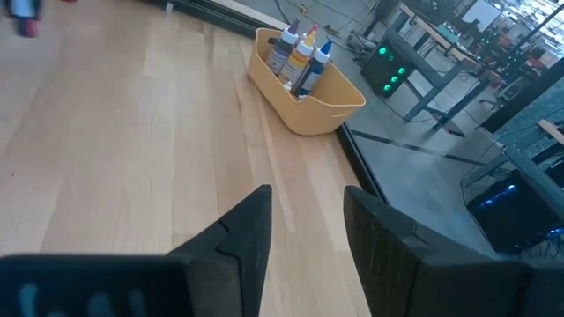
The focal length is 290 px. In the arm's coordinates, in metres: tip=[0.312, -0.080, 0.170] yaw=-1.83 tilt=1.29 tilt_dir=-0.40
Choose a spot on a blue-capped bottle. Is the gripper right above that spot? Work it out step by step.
Blue-capped bottle: at (308, 78)
Going straight down, the gripper lands: below the picture
Error right in the picture ~ 0.093 m
Error up in the picture ~ 0.421 m
Picture right, in the arm's axes = (cos(yaw), sin(yaw)) = (cos(-1.83), sin(-1.83)) = (-0.256, -0.967)
Picture up, in the arm's axes = (-sin(yaw), cos(yaw)) = (0.967, -0.256)
Move = error right * picture right + error up * picture up = 0.093 * (-0.256, -0.967) + 0.421 * (0.967, -0.256) = (0.383, -0.198) m
Goal = tip + move = (0.312, -0.080) + (0.383, -0.198) = (0.695, -0.278) m
Distance to move = sqrt(0.383**2 + (-0.198)**2) = 0.431 m
Lined up (within 0.02 m)? 0.431 >= 0.02, so no
